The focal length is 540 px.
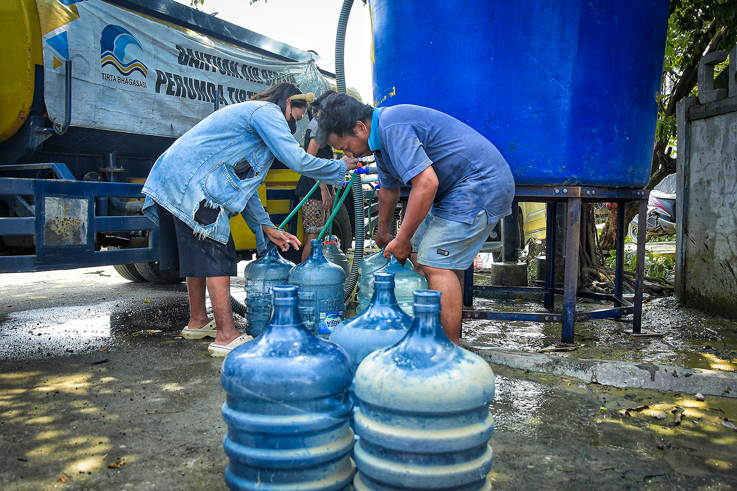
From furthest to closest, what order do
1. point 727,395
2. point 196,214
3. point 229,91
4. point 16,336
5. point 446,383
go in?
point 229,91, point 16,336, point 196,214, point 727,395, point 446,383

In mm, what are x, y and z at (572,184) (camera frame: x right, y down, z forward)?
(1290, -388, 3400)

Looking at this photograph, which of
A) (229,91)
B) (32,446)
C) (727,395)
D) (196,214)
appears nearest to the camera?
(32,446)

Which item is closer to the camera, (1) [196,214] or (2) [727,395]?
(2) [727,395]

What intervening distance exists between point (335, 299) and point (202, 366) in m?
1.00

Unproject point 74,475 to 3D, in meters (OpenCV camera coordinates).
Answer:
(-1.04, 0.81, 1.89)

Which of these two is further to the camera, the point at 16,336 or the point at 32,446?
the point at 16,336

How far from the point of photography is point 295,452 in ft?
4.60

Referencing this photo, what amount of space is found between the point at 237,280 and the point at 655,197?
13.1 metres

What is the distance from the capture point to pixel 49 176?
13.7 feet

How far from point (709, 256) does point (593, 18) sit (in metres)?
2.64

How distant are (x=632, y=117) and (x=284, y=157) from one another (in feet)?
7.44

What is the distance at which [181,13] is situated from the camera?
5203 millimetres

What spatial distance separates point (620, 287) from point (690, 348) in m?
0.81

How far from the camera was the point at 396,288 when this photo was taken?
3.41 metres

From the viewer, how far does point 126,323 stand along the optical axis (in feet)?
14.4

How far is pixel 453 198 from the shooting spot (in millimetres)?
2717

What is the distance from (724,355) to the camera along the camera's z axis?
3.37 meters

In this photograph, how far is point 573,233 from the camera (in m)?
3.51

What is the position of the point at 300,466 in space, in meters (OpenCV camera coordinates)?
(-0.18, 0.58, 1.40)

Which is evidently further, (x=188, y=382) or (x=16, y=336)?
(x=16, y=336)

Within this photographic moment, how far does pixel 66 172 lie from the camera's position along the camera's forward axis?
12.0ft

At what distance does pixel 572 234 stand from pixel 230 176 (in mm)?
2224
